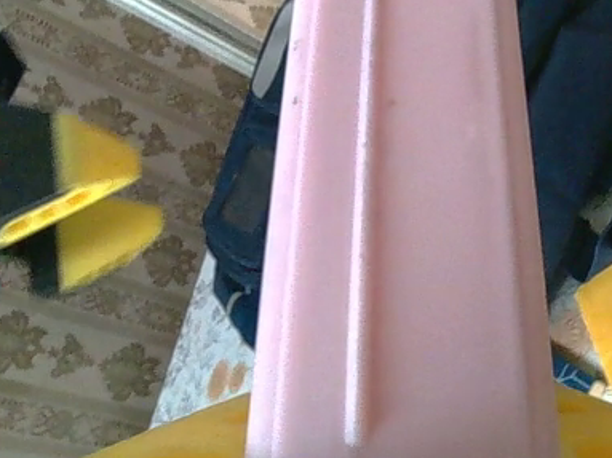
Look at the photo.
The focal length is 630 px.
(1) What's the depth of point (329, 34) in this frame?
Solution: Around 6.9 cm
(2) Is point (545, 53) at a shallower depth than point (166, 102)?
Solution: Yes
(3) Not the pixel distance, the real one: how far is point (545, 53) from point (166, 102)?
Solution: Around 66.3 cm
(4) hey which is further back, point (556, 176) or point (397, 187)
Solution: Point (556, 176)
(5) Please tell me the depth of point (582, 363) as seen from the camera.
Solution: Around 28.3 cm
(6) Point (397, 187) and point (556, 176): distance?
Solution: Around 21.5 cm
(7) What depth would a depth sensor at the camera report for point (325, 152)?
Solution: Around 6.4 cm
